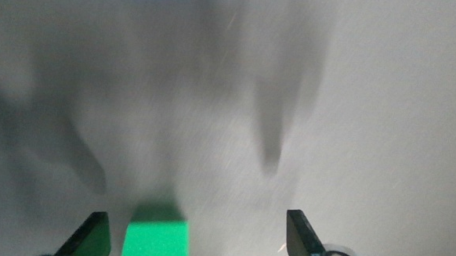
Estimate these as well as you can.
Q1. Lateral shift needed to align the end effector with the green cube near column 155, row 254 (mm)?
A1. 20 millimetres left

